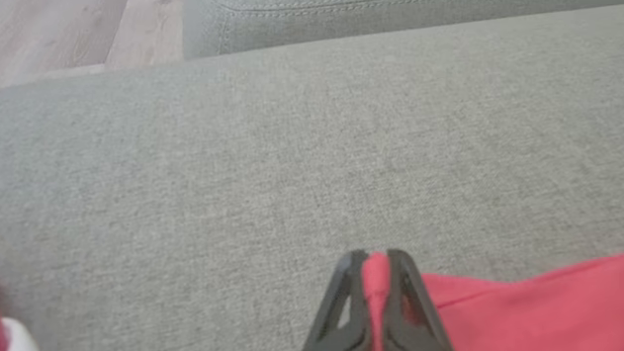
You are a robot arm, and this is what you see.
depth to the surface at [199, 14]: 477 mm
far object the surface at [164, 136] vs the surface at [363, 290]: the surface at [164, 136]
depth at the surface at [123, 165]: 200 mm
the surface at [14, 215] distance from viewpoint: 184 mm
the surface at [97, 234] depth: 168 mm
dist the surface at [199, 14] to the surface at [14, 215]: 335 mm
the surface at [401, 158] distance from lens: 178 mm
